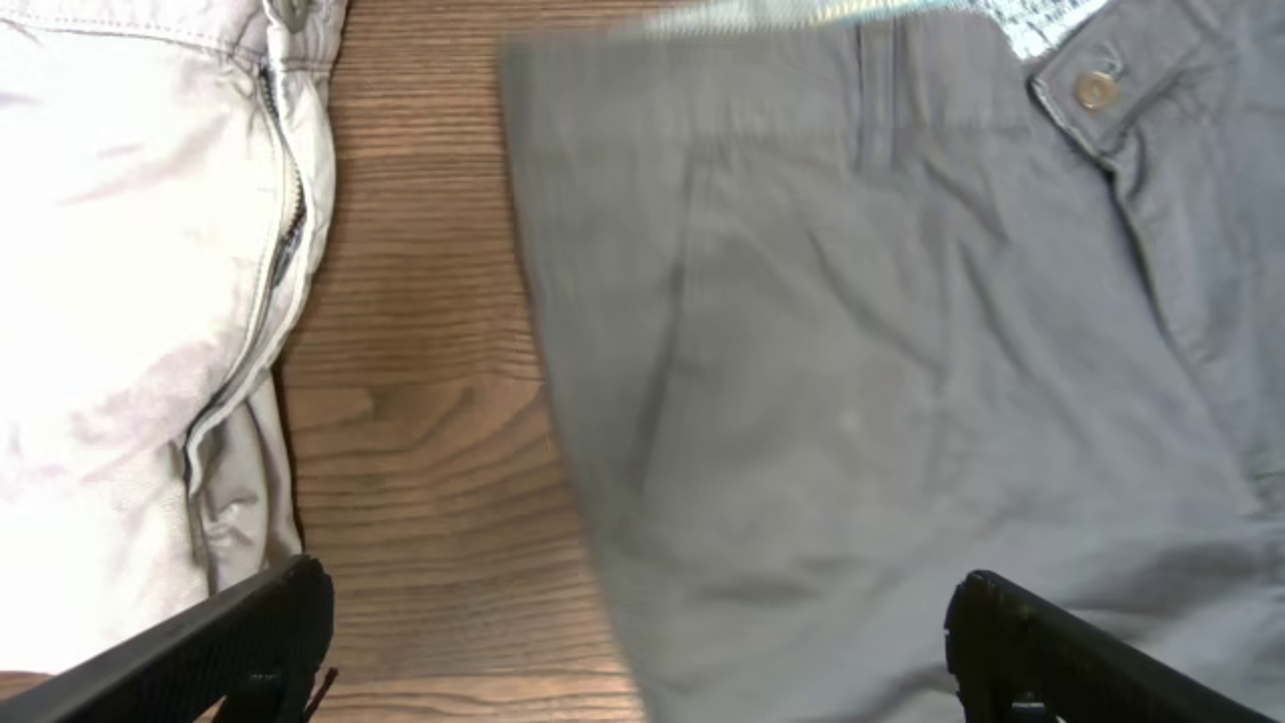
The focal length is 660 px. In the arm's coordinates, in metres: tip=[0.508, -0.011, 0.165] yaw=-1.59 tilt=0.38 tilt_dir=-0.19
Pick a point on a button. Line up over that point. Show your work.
Button: pixel (1095, 83)
Where the gripper would land: (612, 412)
Gap right in the image ≈ 0.195 m
Gap up in the image ≈ 0.137 m
Image right, in the arm's axes = (cos(yaw), sin(yaw)) = (cos(-1.59), sin(-1.59)) = (-0.019, -1.000)
Image up, in the arm's axes = (-sin(yaw), cos(yaw)) = (1.000, -0.019)
Move = gap right × image right + gap up × image up = 0.195 × (-0.019, -1.000) + 0.137 × (1.000, -0.019) = (0.133, -0.198) m
Goal = tip + move = (0.508, -0.011) + (0.133, -0.198) = (0.641, -0.209) m
Length of the move = √(0.133² + (-0.198)²) = 0.239 m
Lined up before the move (within 0.02 m)? 0.239 ≥ 0.02, so no
